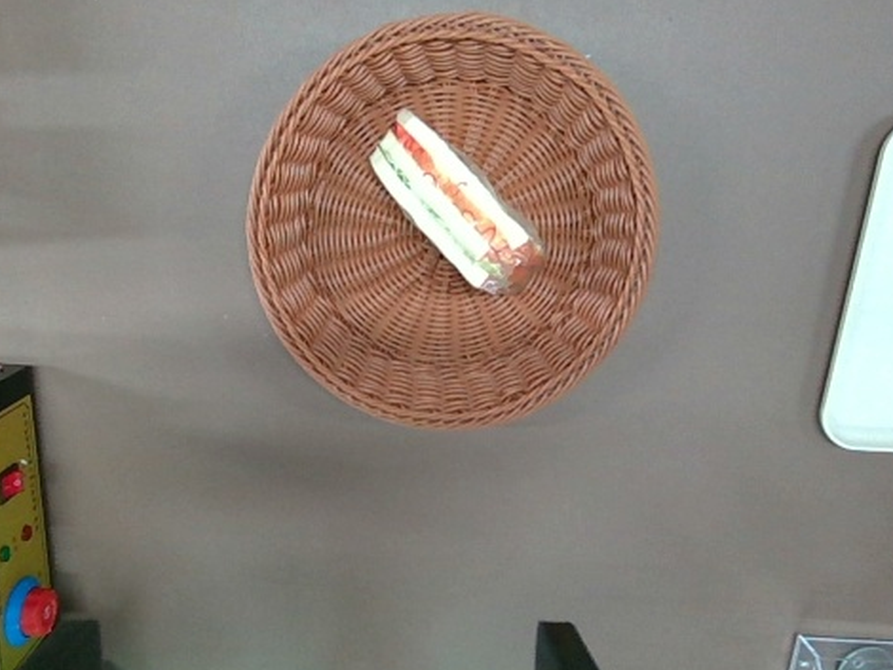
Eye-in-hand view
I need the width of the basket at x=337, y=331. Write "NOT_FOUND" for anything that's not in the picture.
29.1 centimeters
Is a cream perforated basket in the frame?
no
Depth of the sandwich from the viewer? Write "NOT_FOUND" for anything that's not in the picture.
47.9 centimeters
